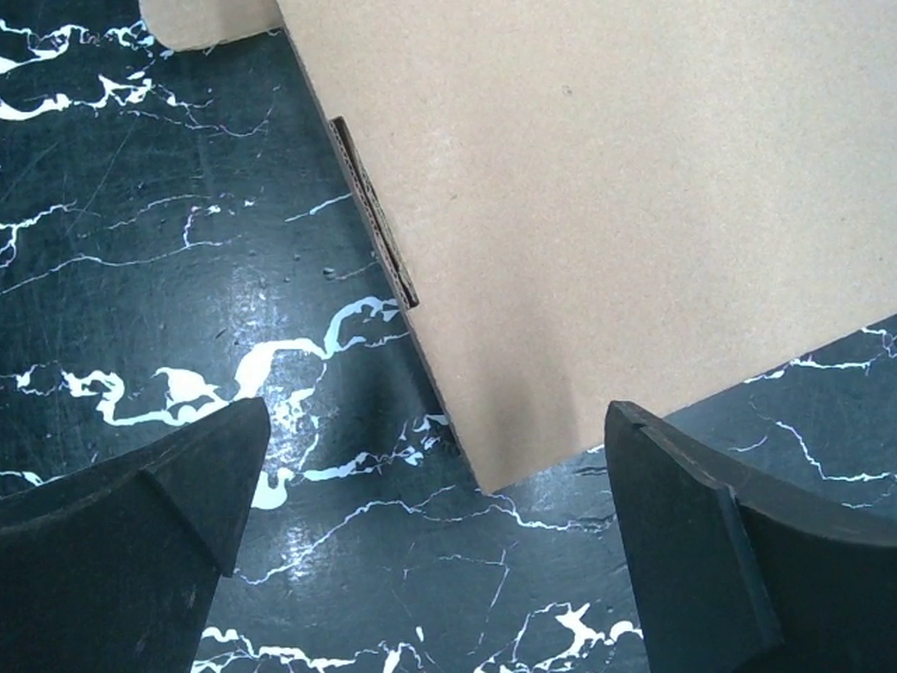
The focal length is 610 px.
Depth-wise, along the approach, the cardboard at <687, 181> lies in front of the fingers by 72 millimeters.
Measured left/right from the fingertips, the cardboard at <687, 181> sits 77 millimeters to the right.
